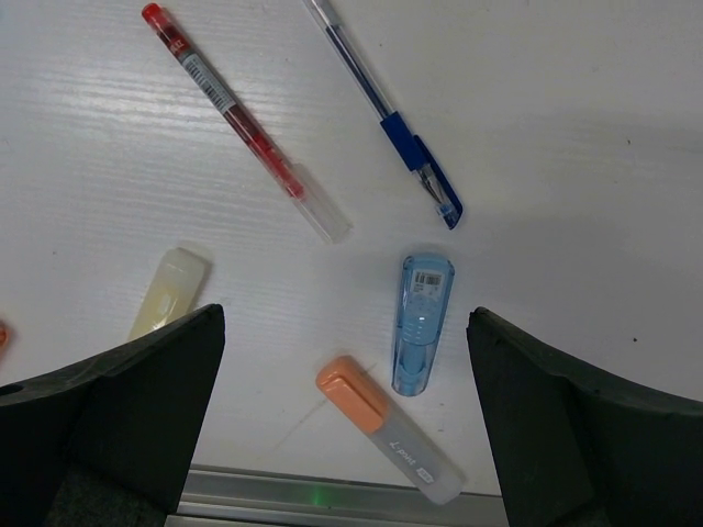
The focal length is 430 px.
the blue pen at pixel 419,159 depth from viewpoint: 21 centimetres
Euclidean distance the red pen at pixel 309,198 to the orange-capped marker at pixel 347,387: 11 centimetres
